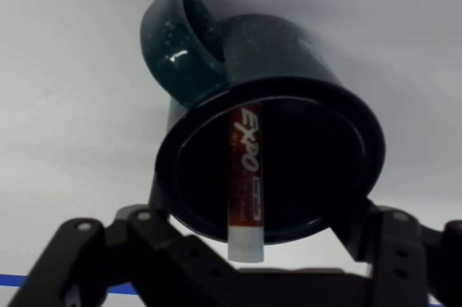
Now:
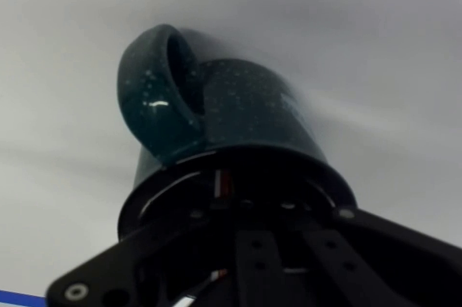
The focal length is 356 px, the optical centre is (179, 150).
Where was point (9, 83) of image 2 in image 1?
[62, 87]
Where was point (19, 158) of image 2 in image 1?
[79, 154]
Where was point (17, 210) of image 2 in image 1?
[83, 203]
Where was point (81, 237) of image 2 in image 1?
hidden
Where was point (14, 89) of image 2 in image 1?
[67, 92]
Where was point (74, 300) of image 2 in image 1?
on the gripper
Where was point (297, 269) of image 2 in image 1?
on the gripper
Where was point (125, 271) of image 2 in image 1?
on the gripper
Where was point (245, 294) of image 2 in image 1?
on the gripper
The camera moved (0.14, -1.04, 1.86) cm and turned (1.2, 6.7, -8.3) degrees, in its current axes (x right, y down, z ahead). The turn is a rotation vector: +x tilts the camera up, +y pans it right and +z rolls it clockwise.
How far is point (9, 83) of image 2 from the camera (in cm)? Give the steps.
Same point in image 1: (62, 87)
Lens distortion: small
Without the rotation = (62, 87) rotated by (-1.2, -6.7, 8.3) degrees = (25, 72)
Parallax in x = 25 - 9 = 16 px
Pixels from centre = 25 - 179 = -154 px
Depth = (focal length · move right - pixels from centre · move ahead) / parallax = (356 · 0.14 - (-154) · 1.86) / 16 = (49.84 - (-286.44)) / 16 = 336.28 / 16 = 21.0 cm
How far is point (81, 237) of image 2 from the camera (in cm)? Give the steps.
Same point in image 1: hidden, so can't triangulate
Depth by eye ≈ 29.8 cm
